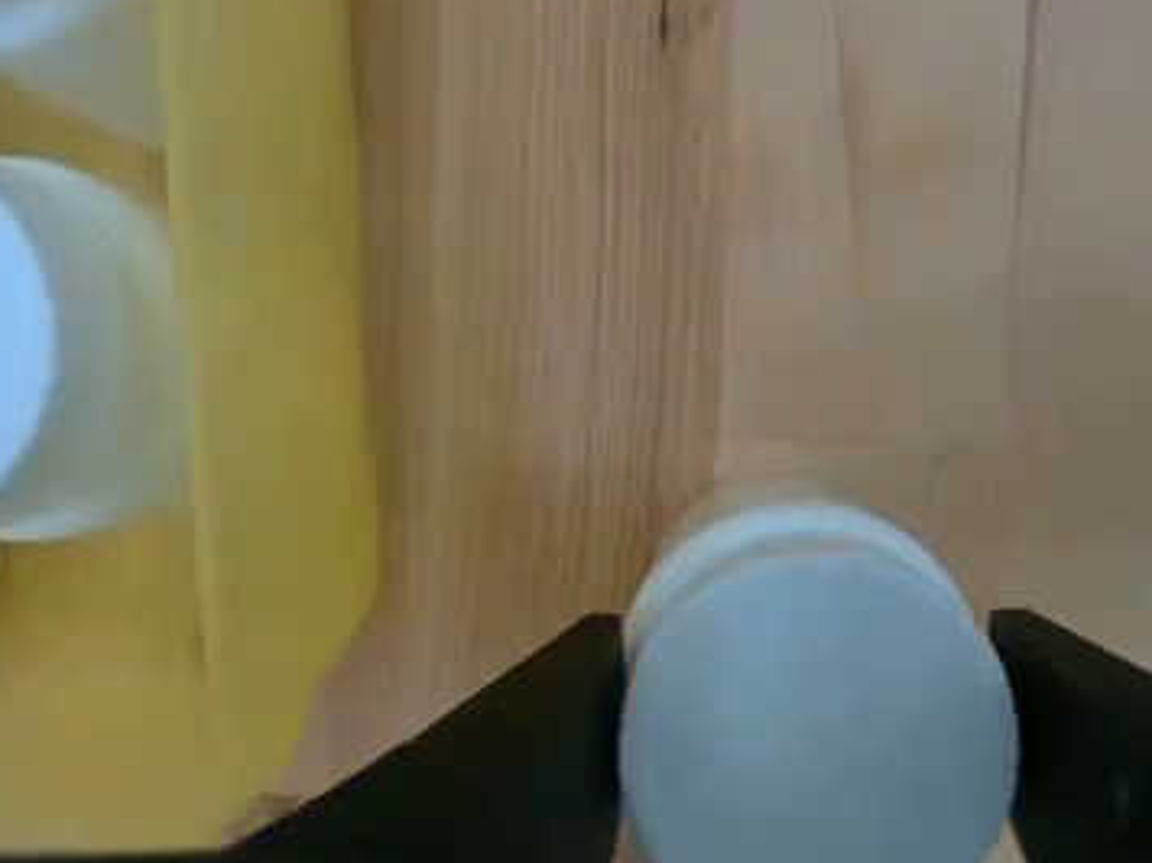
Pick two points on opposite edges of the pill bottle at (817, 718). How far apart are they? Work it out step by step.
True size ≈ 3.4 cm
Edges: (624, 718), (1017, 718)
Apparent size = 1017 − 624 = 393 px
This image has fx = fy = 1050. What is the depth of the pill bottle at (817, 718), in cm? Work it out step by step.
Depth = focal length × true size ÷ apparent size = 1050 × 3.4 ÷ 393 = 9.1 cm
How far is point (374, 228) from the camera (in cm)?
15.8
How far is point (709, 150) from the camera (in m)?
0.157
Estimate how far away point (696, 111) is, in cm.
15.6
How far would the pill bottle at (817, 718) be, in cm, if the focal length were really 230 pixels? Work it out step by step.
Depth = focal length × true size ÷ apparent size = 230 × 3.4 ÷ 393 = 2.0 cm
